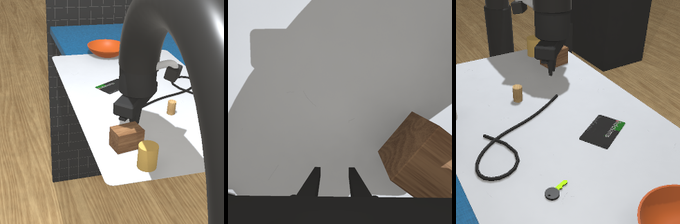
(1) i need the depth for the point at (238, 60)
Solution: about 0.134 meters
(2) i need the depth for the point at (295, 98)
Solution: about 0.138 meters
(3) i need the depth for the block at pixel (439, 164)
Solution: about 0.101 meters
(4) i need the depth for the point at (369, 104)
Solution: about 0.138 meters
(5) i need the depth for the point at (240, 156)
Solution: about 0.148 meters
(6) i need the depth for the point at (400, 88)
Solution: about 0.135 meters
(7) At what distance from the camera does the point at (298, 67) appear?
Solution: about 0.134 meters
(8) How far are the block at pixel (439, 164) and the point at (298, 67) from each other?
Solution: about 0.106 meters
